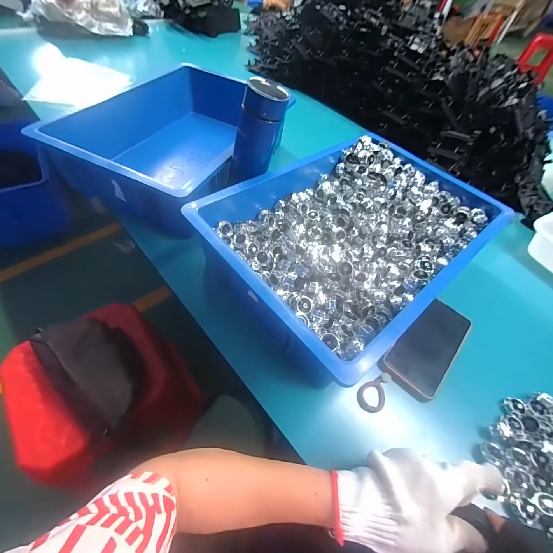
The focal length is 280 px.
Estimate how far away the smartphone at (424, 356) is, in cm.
41.1
